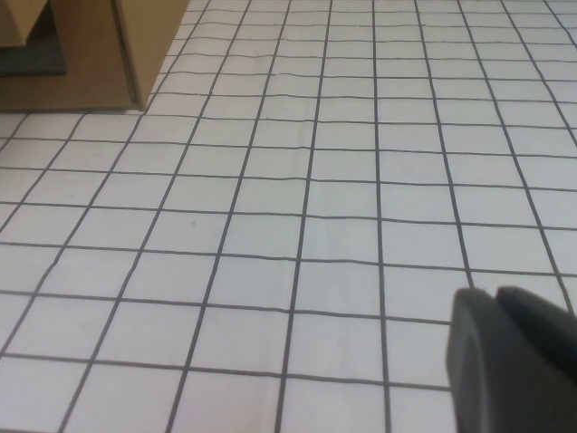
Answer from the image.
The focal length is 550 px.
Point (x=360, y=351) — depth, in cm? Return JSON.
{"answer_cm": 27.1}
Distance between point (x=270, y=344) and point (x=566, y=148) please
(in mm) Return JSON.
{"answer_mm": 268}
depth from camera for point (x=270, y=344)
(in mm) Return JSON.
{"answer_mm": 276}
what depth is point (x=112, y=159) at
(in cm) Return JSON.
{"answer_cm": 40.7}
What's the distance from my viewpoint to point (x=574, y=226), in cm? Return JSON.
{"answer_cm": 33.6}
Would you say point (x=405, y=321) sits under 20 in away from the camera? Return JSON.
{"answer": true}
